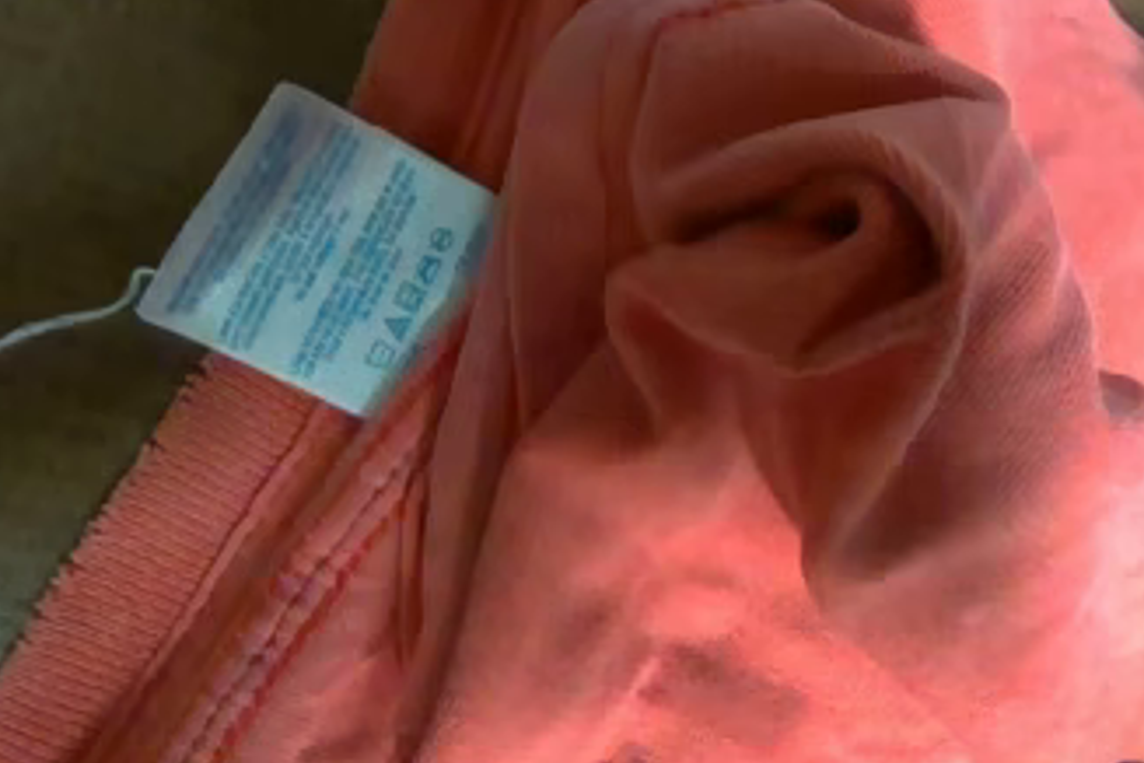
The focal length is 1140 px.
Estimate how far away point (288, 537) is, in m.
0.138
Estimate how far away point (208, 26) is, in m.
0.134
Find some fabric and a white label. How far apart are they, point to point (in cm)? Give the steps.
Fabric: at (960, 460), depth: about 12.3 cm
White label: at (316, 271), depth: about 13.4 cm
Difference in the image plane: about 7.7 cm
Depth difference = 13.4 - 12.3 = 1.1 cm
Total distance = sqrt(difference in the image plane^2 + depth difference^2) = sqrt(7.7^2 + 1.1^2) = 7.8 cm
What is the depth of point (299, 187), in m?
0.135
